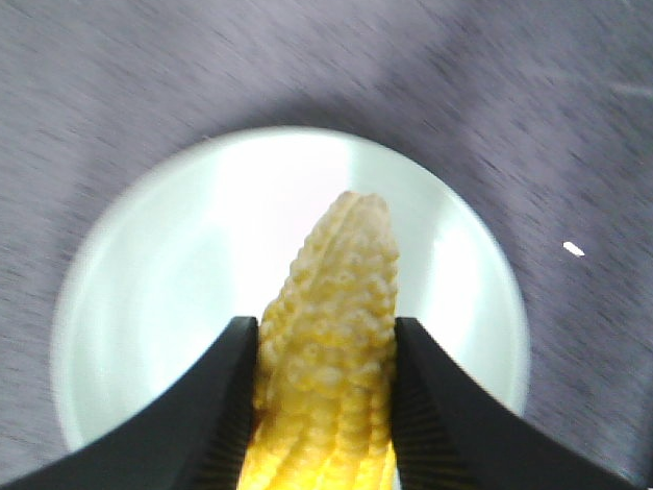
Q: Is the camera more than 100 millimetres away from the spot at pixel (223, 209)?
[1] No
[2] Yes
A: [2]
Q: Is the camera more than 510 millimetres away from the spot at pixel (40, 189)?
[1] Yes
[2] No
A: [2]
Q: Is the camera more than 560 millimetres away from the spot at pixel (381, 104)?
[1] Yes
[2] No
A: [2]
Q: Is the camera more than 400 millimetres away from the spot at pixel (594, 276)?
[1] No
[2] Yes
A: [1]
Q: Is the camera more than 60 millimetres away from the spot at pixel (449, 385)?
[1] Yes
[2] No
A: [1]
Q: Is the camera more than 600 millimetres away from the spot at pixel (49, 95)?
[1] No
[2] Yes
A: [1]
